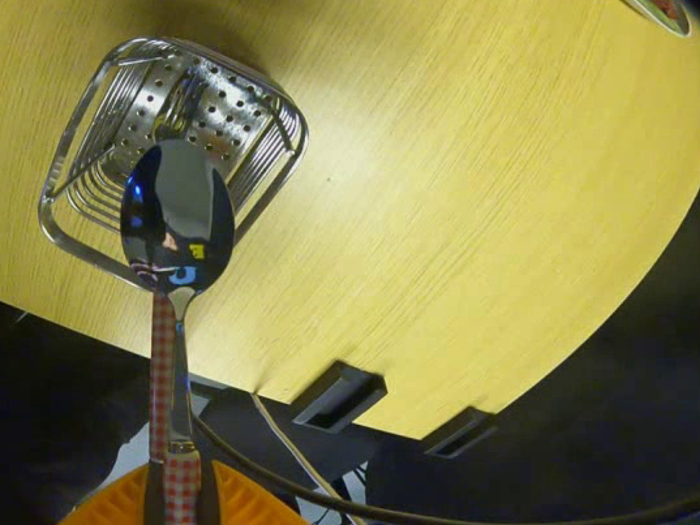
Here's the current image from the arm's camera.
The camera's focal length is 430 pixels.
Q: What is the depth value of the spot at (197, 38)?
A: ~19.1 centimetres
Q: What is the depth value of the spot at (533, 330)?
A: ~35.0 centimetres
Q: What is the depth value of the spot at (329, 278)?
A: ~28.8 centimetres
